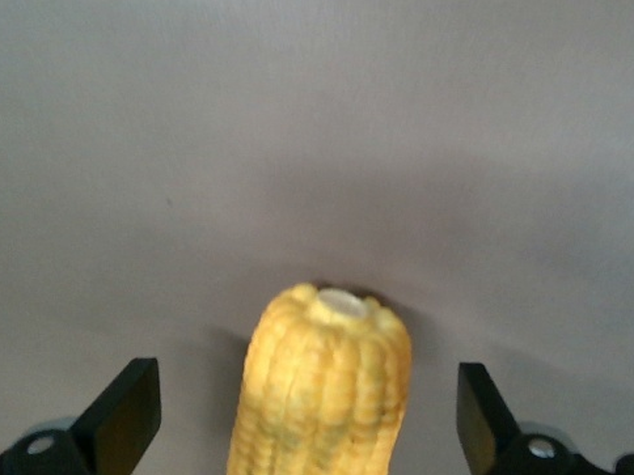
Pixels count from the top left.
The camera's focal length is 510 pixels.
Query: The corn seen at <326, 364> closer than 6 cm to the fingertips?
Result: Yes
